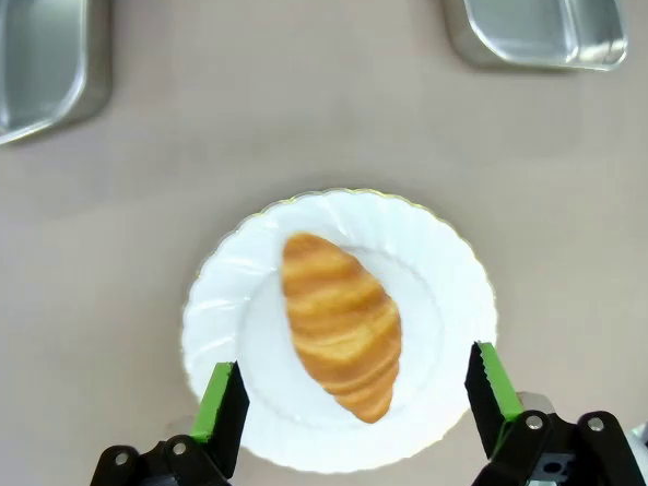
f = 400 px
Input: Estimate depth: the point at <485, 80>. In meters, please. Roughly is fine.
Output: around 0.24 meters
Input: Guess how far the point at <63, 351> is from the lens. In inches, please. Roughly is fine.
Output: around 11 inches
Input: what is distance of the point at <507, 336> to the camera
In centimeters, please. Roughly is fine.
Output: around 29 centimeters
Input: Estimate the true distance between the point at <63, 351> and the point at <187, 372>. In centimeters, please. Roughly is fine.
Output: around 12 centimeters
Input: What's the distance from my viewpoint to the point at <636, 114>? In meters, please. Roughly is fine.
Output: around 0.25 meters
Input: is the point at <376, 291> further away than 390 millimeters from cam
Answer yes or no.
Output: no
